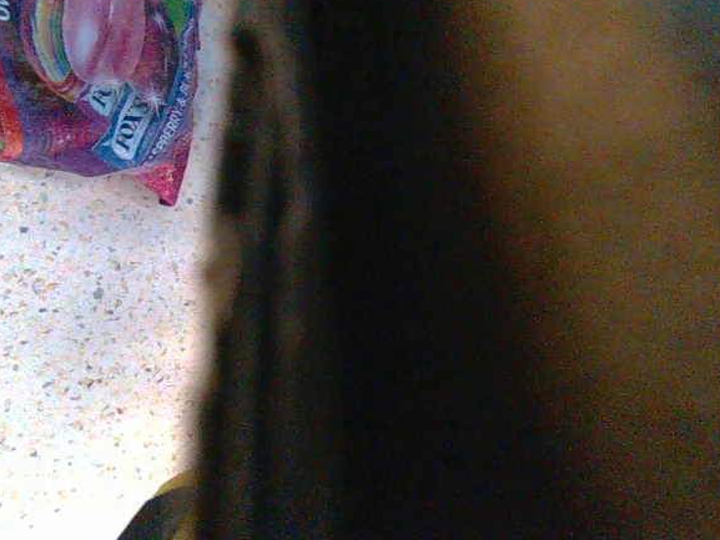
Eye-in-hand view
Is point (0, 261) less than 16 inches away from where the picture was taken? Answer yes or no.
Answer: yes
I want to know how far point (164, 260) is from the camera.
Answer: 9.2 inches
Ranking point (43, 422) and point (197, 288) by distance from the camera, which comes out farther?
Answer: point (197, 288)
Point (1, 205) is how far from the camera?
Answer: 7.3 inches
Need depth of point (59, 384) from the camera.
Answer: 7.9 inches
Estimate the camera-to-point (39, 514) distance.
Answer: 7.7 inches
